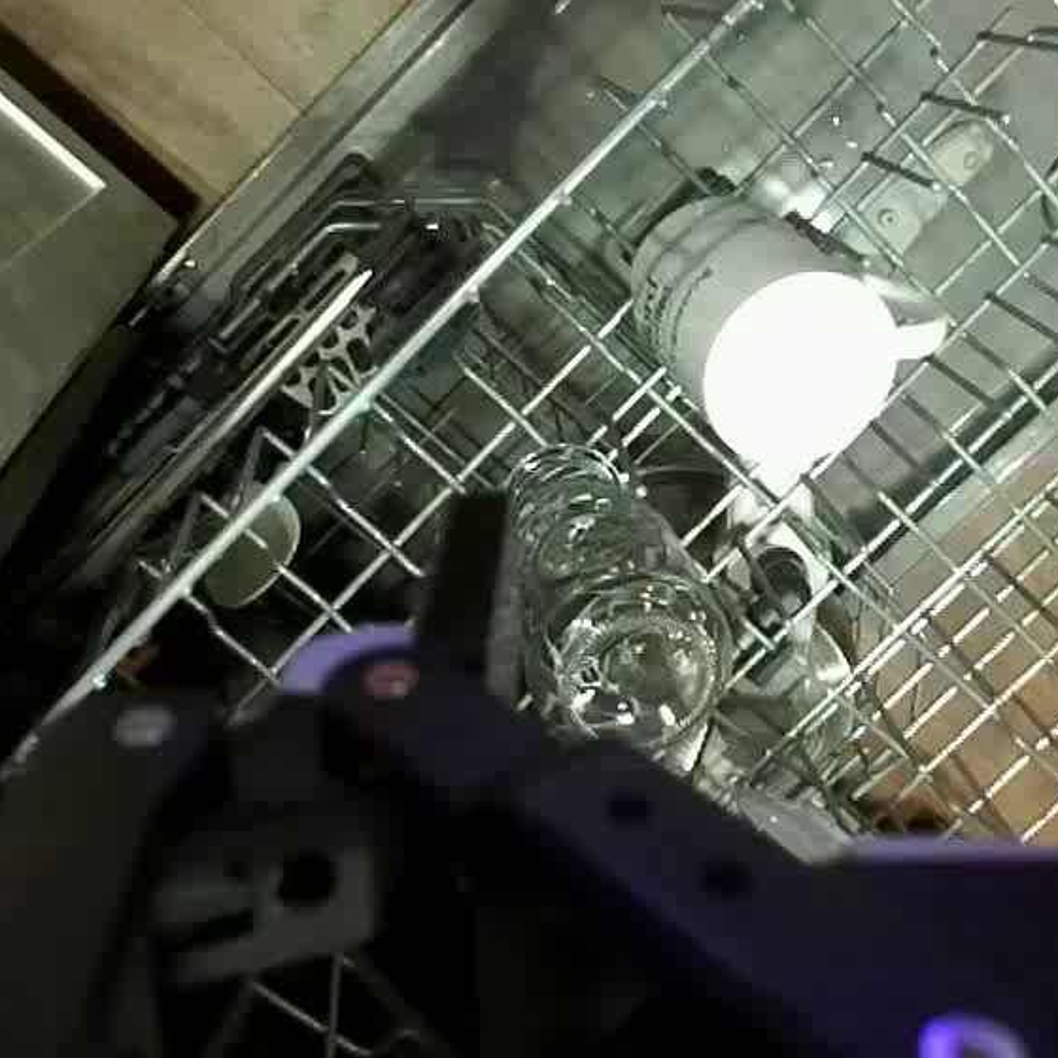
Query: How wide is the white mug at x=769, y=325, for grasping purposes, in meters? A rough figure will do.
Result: I'd estimate 0.08 meters.
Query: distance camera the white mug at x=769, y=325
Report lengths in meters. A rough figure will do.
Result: Depth: 0.52 meters.
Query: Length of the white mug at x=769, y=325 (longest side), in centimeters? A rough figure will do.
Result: I'd put the white mug at x=769, y=325 at 12 centimeters.
